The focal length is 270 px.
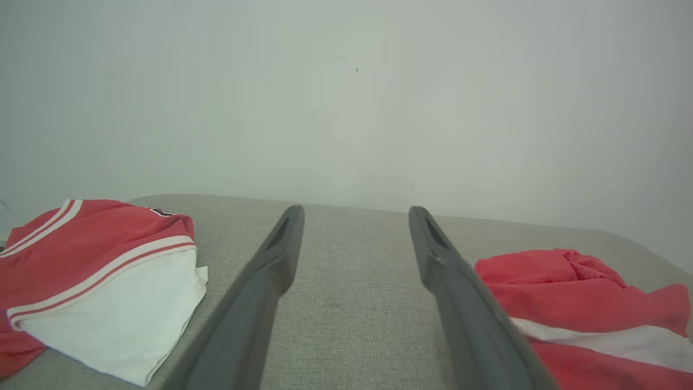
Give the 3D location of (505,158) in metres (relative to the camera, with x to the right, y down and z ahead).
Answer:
(0.411, -0.127, 0.676)

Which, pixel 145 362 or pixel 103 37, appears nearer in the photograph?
pixel 145 362

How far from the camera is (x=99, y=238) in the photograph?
10.24 inches

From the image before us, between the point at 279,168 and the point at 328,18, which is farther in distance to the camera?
the point at 279,168

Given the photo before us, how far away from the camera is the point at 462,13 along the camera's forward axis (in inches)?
21.24

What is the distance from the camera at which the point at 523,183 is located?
2.317 feet

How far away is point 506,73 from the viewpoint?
23.32 inches

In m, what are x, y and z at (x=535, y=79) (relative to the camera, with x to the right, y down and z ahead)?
(0.443, -0.304, 0.601)

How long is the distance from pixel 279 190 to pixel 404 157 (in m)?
0.330

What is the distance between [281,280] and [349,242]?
29.8 centimetres

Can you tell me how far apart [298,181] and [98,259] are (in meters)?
0.453

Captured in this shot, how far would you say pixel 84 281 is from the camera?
0.237 metres

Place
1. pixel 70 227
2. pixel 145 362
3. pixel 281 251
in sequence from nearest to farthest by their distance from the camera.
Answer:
pixel 281 251, pixel 145 362, pixel 70 227

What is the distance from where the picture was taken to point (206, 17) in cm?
51.9

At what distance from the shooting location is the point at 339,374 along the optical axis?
21.4cm

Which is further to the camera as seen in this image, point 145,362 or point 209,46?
point 209,46

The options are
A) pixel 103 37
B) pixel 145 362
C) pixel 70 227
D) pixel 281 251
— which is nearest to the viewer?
pixel 281 251

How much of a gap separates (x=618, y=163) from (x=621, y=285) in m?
0.679

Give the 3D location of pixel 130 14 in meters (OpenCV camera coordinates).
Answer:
(-0.448, -0.399, 0.505)

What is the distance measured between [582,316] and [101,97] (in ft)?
2.968

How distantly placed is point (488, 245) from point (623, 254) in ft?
0.936

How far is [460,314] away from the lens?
66mm

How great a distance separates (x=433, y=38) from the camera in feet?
1.827
